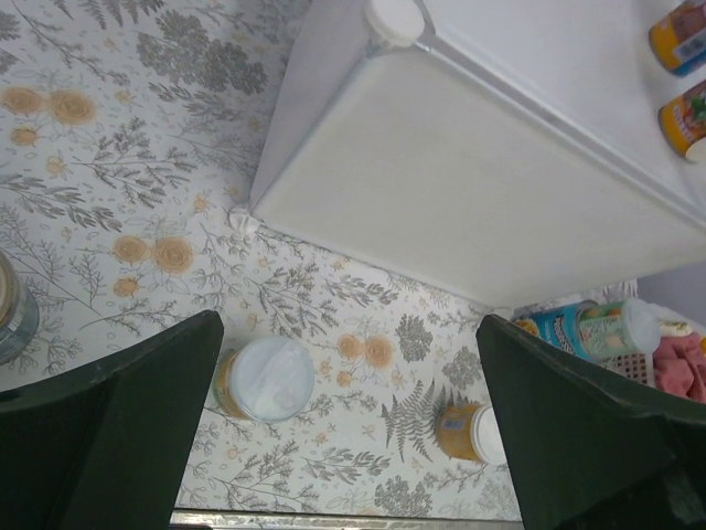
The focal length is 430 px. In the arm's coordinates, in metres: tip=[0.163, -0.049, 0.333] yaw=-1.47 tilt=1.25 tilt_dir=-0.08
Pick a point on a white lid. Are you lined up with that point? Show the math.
White lid: at (270, 383)
Going straight down, the gripper lands at: (190, 381)
Gap right in the picture ≈ 0.053 m
Gap up in the picture ≈ -0.004 m
Picture right, in the arm's axes = (cos(yaw), sin(yaw)) = (cos(-1.47), sin(-1.47)) = (0.101, -0.995)
Picture up, in the arm's axes = (-sin(yaw), cos(yaw)) = (0.995, 0.101)
Move = gap right * picture right + gap up * picture up = 0.053 * (0.101, -0.995) + (-0.004) * (0.995, 0.101) = (0.001, -0.053) m
Target = tip + move = (0.163, -0.049) + (0.001, -0.053) = (0.164, -0.102) m
Distance to move = sqrt(0.001^2 + (-0.053)^2) = 0.053 m
Lined up (within 0.02 m)? 0.053 >= 0.02, so no
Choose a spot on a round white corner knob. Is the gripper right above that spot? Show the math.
Round white corner knob: at (395, 21)
Going straight down, the gripper lands at: (190, 381)
Gap right in the picture ≈ 0.033 m
Gap up in the picture ≈ 0.168 m
Picture right, in the arm's axes = (cos(yaw), sin(yaw)) = (cos(-1.47), sin(-1.47)) = (0.101, -0.995)
Picture up, in the arm's axes = (-sin(yaw), cos(yaw)) = (0.995, 0.101)
Move = gap right * picture right + gap up * picture up = 0.033 * (0.101, -0.995) + 0.168 * (0.995, 0.101) = (0.170, -0.016) m
Target = tip + move = (0.163, -0.049) + (0.170, -0.016) = (0.333, -0.065) m
Distance to move = sqrt(0.170^2 + (-0.016)^2) = 0.171 m
Lined up (within 0.02 m)? 0.171 >= 0.02, so no
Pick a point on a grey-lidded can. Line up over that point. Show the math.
Grey-lidded can: at (18, 304)
Going straight down, the gripper lands at: (190, 381)
Gap right in the picture ≈ -0.135 m
Gap up in the picture ≈ 0.043 m
Picture right, in the arm's axes = (cos(yaw), sin(yaw)) = (cos(-1.47), sin(-1.47)) = (0.101, -0.995)
Picture up, in the arm's axes = (-sin(yaw), cos(yaw)) = (0.995, 0.101)
Move = gap right * picture right + gap up * picture up = -0.135 * (0.101, -0.995) + 0.043 * (0.995, 0.101) = (0.029, 0.139) m
Target = tip + move = (0.163, -0.049) + (0.029, 0.139) = (0.192, 0.090) m
Distance to move = sqrt(0.029^2 + 0.139^2) = 0.142 m
Lined up already (within 0.02 m)? 0.142 >= 0.02, so no
